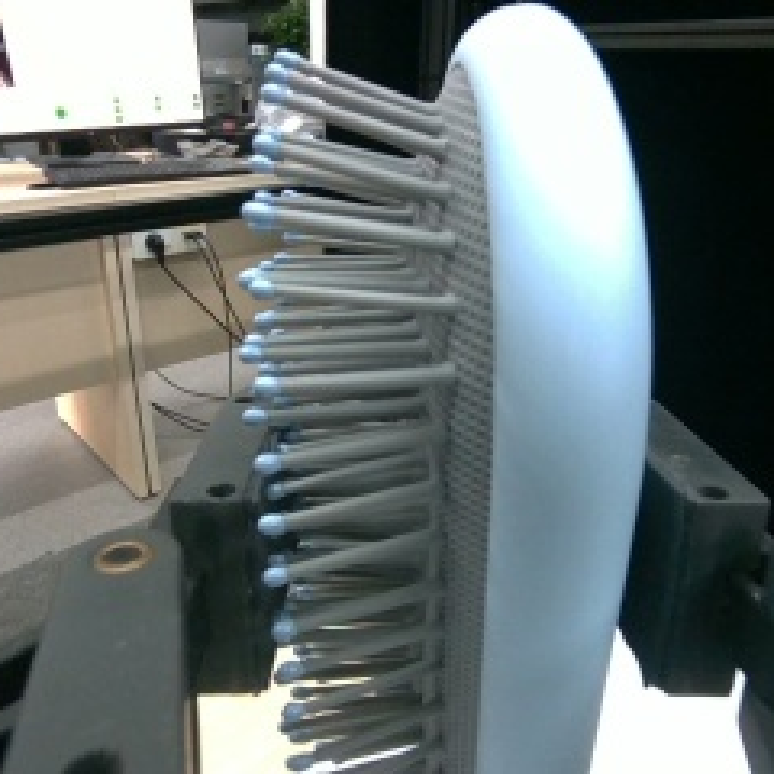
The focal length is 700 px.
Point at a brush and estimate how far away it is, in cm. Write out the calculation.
Pixel: (446, 346)
Endpoints: (253, 388), (649, 388)
Size in pixels = 649 - 253 = 396 px
Physical size ~ 4.5 cm
Depth = focal length * physical size / size in pixels = 700 * 4.5 / 396 = 8.0 cm
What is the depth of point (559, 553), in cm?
7.0
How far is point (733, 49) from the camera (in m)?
0.97
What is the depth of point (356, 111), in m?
0.09
